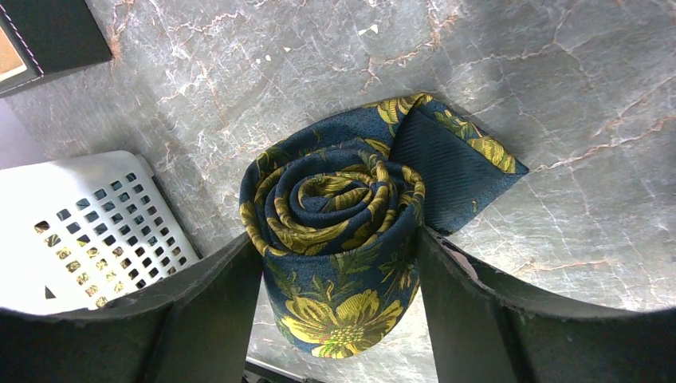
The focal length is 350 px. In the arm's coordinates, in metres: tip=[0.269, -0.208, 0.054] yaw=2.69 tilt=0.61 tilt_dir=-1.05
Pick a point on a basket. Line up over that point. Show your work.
Basket: at (95, 241)
Going straight down, the gripper lands at: (338, 235)
Error right in the picture ≈ -0.181 m
Error up in the picture ≈ -0.058 m
Picture right, in the arm's axes = (cos(yaw), sin(yaw)) = (cos(2.69), sin(2.69)) = (-0.900, 0.436)
Picture up, in the arm's axes = (-sin(yaw), cos(yaw)) = (-0.436, -0.900)
Move = error right · picture right + error up · picture up = -0.181 · (-0.900, 0.436) + (-0.058) · (-0.436, -0.900) = (0.188, -0.027) m
New position = tip + move = (0.269, -0.208) + (0.188, -0.027) = (0.457, -0.235) m
Length of the move = √(0.188² + (-0.027)²) = 0.190 m
Lined up already (within 0.02 m)? 0.190 ≥ 0.02, so no
